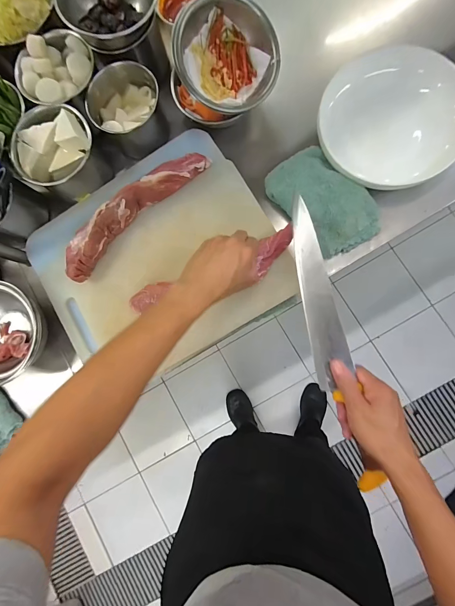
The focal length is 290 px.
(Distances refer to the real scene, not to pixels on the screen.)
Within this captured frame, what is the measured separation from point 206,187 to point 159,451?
129.5cm

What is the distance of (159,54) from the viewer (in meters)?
0.533

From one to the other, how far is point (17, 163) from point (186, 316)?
0.411 m

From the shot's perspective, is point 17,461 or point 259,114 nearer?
point 17,461

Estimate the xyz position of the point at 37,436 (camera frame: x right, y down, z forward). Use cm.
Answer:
(-16.5, 11.6, 24.8)

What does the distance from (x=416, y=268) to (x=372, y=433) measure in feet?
3.975

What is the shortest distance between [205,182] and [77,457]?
426 millimetres

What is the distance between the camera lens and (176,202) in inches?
19.31

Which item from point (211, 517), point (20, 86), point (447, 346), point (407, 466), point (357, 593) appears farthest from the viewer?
point (447, 346)

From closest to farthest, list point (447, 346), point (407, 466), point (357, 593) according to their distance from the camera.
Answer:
point (407, 466) < point (357, 593) < point (447, 346)

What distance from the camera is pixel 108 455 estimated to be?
1353 mm

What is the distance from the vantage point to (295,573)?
0.361m

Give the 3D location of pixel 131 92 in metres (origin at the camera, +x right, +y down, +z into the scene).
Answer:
(-0.169, -0.370, 0.510)

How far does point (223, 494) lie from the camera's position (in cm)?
61.3

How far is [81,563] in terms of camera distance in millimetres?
1392

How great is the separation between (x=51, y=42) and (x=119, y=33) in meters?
0.135

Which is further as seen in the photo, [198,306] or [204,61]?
[204,61]

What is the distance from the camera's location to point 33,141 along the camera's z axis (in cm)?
47.2

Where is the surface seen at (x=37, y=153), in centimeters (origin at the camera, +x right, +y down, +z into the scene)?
(-30.8, -24.2, 46.6)

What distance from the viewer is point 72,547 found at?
1409 millimetres

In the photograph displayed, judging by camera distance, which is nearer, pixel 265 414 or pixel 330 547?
pixel 330 547

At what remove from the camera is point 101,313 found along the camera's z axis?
51.8 centimetres

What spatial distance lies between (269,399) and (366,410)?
1.019 m
